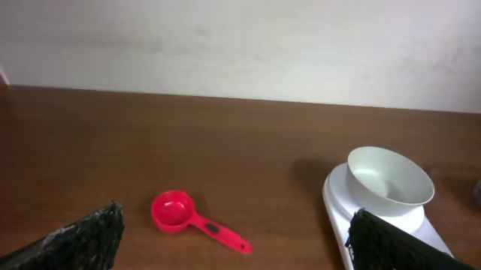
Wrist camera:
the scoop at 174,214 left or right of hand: left
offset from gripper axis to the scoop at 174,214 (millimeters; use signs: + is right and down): [-98, 192]
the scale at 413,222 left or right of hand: right
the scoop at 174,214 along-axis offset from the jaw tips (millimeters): 201
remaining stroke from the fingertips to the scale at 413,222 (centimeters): 19
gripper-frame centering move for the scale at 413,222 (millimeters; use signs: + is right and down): [253, 197]
